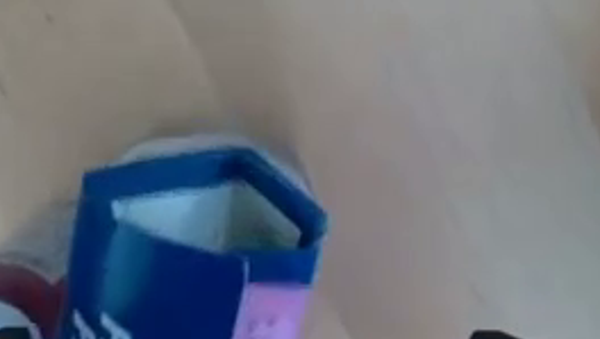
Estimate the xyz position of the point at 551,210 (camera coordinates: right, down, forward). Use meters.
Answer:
(0.075, 0.013, 0.236)

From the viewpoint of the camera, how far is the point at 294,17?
223 millimetres

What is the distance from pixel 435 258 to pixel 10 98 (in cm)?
14.1

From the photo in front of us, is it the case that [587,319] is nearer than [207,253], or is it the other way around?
[207,253]

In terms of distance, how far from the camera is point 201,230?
4.16 inches

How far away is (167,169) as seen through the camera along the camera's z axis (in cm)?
10.8

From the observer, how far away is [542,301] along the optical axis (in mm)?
241

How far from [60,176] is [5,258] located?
0.201 ft

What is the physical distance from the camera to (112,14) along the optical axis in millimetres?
219

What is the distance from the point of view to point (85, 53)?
221mm

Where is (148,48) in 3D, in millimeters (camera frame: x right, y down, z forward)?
(-46, -36, 222)

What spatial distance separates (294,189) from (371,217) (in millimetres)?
126

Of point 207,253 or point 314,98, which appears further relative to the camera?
point 314,98

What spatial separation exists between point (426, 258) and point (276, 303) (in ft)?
0.455

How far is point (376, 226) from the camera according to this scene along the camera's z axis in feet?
0.768

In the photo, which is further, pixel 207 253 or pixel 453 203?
pixel 453 203

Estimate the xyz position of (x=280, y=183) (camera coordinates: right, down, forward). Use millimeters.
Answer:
(-3, 2, 110)

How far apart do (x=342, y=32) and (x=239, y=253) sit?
0.136 metres

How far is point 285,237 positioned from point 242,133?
0.394 ft

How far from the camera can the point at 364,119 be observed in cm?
22.9

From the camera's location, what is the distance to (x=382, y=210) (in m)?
0.233
